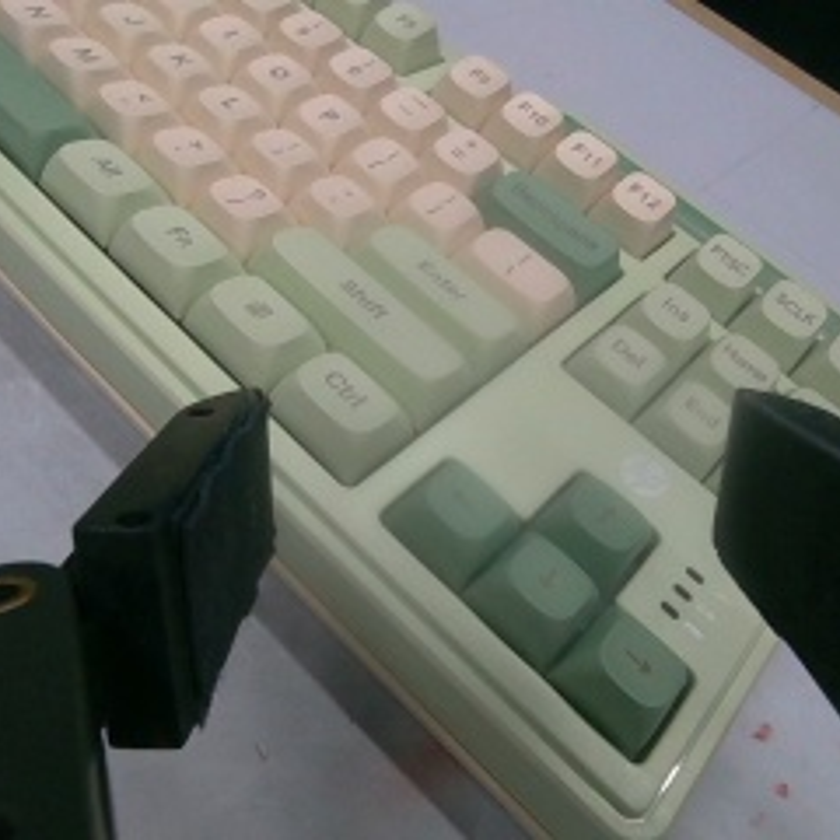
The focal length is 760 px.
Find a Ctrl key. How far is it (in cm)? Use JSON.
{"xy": [337, 411], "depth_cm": 13.5}
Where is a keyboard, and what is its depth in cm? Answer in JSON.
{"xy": [295, 211], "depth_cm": 16.7}
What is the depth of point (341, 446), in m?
0.134
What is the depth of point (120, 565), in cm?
6.5
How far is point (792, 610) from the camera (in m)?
0.085
